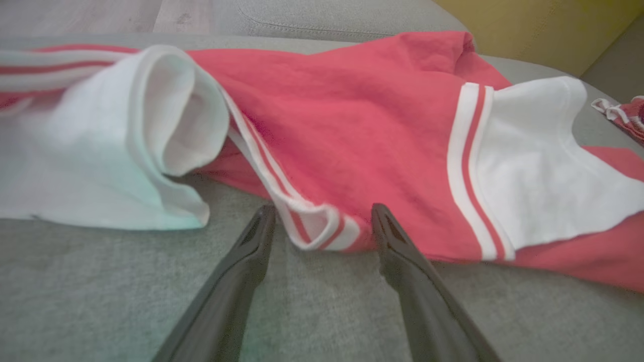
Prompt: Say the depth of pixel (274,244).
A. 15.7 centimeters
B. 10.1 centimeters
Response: B.

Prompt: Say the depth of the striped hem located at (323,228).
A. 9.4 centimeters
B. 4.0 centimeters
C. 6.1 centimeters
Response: A.

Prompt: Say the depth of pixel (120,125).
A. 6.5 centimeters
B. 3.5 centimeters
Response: A.

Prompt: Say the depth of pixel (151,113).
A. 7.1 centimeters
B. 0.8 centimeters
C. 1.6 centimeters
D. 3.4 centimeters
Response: A.

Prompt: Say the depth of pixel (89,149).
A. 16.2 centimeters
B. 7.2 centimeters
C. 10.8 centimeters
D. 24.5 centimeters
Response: B.

